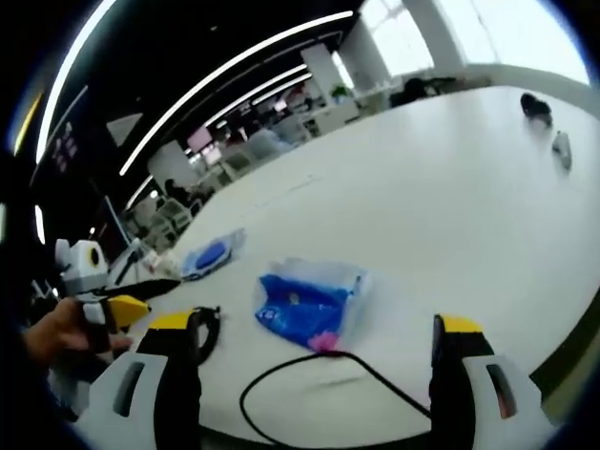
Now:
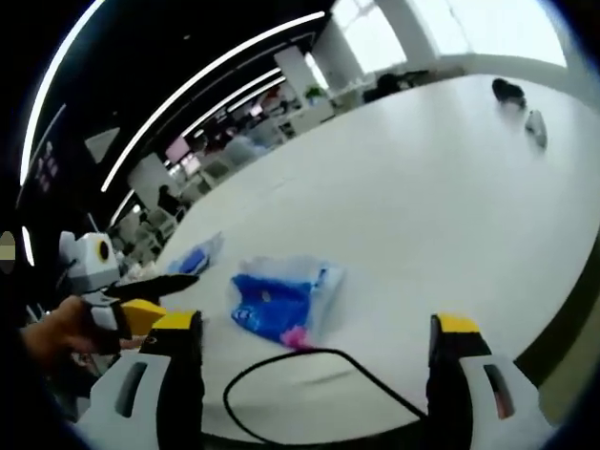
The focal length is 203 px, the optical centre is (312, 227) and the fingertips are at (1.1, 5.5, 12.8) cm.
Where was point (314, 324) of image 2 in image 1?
[346, 331]
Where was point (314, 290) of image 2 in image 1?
[350, 298]
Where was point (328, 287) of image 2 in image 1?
[362, 295]
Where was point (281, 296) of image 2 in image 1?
[311, 300]
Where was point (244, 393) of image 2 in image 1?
[261, 395]
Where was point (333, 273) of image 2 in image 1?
[367, 281]
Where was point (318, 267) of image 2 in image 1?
[353, 274]
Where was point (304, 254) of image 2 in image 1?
[336, 259]
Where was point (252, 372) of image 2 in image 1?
[271, 374]
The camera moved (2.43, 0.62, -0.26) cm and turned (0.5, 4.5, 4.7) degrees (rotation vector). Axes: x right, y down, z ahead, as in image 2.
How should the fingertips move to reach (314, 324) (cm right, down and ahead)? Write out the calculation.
Match in image 1: (346, 331)
Lens distortion: too large to triangulate
Estimated depth ≈ 17.8 cm
Right of the camera ≈ 0.1 cm
Down from the camera ≈ 9.3 cm
From the fingertips = (right, down, depth) - fingertips = (0.1, 9.3, 17.8) - (1.1, 5.5, 12.8) = (-1.0, 3.8, 5.0) cm
Between the fingers? no
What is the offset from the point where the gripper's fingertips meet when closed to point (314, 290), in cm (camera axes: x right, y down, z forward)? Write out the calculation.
Match in image 1: (350, 298)
Lens distortion: too large to triangulate
Estimated depth ≈ 18.0 cm
Right of the camera ≈ 0.1 cm
Down from the camera ≈ 5.8 cm
From the fingertips = (right, down, depth) - fingertips = (0.1, 5.8, 18.0) - (1.1, 5.5, 12.8) = (-1.0, 0.3, 5.2) cm
Between the fingers? no
